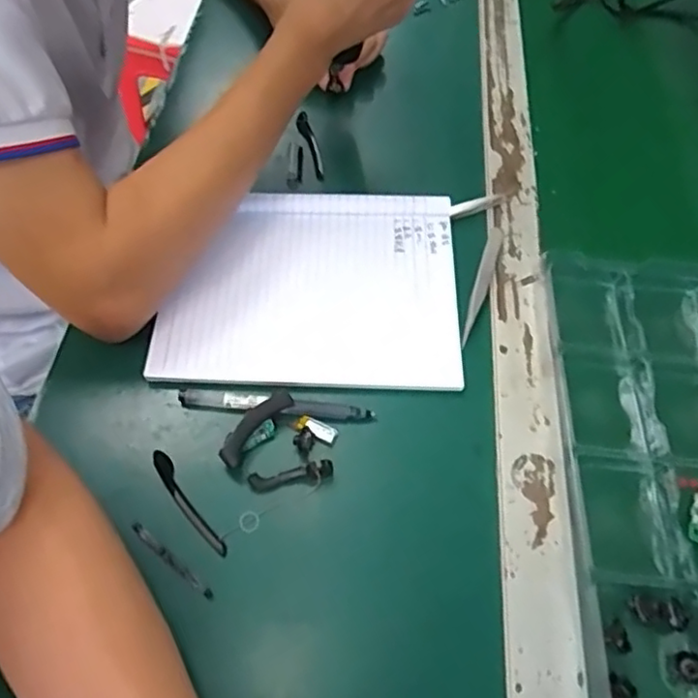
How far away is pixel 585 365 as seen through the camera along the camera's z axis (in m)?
0.439

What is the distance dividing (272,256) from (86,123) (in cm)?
25.9

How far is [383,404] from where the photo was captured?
0.410m

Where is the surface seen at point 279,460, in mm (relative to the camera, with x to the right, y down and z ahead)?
(-44, 68, 393)

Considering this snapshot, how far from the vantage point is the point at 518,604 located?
14.05 inches

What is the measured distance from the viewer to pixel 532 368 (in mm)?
431

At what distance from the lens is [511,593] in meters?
0.360

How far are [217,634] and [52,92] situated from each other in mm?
313

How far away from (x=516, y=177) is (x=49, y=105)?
14.29 inches

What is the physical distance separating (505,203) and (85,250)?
32.6cm

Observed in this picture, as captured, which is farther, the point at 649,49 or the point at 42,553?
the point at 649,49

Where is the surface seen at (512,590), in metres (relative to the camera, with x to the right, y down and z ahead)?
(0.090, 0.132, 0.360)

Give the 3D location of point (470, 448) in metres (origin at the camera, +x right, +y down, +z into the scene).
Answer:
(0.075, 0.061, 0.400)

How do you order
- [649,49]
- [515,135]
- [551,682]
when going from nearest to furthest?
[551,682]
[515,135]
[649,49]

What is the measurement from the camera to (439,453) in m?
0.398

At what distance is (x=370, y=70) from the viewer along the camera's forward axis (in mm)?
594

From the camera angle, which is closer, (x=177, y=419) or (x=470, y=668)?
(x=470, y=668)

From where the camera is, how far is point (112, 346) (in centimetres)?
42.4

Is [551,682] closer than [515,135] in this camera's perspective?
Yes

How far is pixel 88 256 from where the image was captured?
353 mm

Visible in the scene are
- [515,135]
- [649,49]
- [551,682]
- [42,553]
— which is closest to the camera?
[42,553]

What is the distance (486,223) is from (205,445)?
0.911 feet

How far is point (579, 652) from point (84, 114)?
1.825 feet
